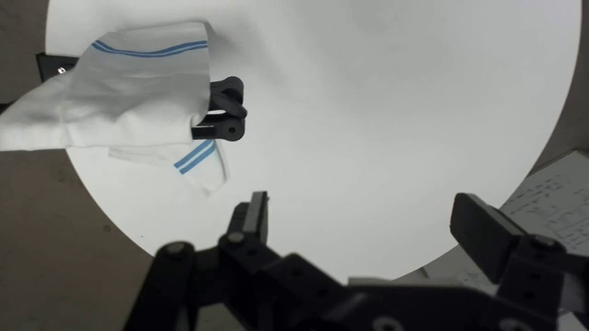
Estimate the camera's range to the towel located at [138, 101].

0.330 m

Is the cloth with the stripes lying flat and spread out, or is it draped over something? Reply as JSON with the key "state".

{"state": "draped over something"}

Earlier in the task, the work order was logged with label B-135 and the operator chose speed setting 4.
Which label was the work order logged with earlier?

The work order was logged with label B-135.

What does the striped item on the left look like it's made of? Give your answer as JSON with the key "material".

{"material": "fabric"}

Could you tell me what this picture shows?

A white cloth with blue stripes hangs over a black gripper-like part above a round white surface, with black gripper jaws in the foreground.

